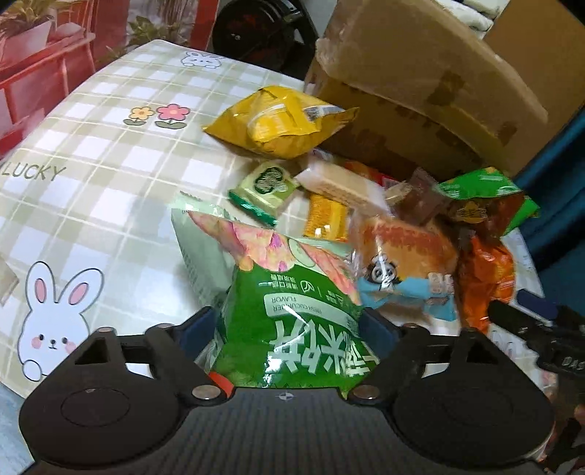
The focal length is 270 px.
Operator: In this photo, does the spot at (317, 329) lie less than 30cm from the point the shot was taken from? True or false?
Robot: True.
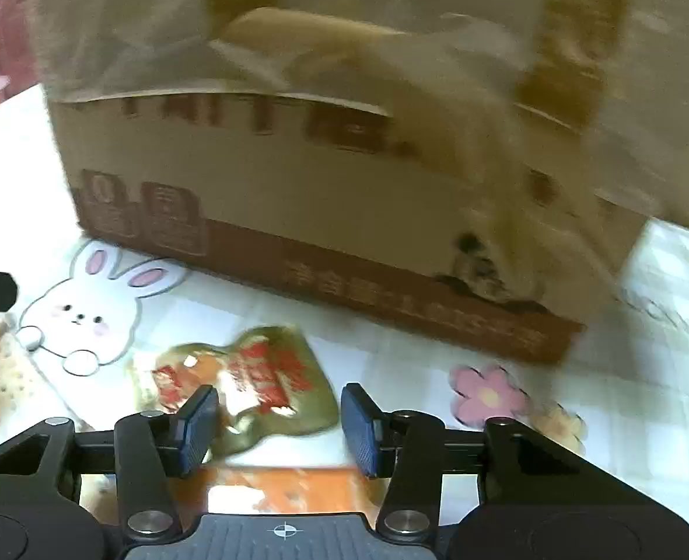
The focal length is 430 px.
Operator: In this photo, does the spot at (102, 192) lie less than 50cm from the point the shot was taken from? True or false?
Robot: True.
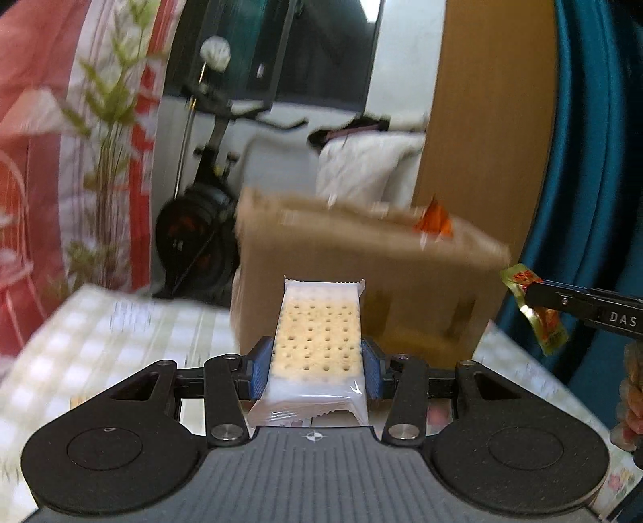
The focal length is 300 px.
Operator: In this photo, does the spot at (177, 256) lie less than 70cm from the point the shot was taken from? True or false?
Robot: False.
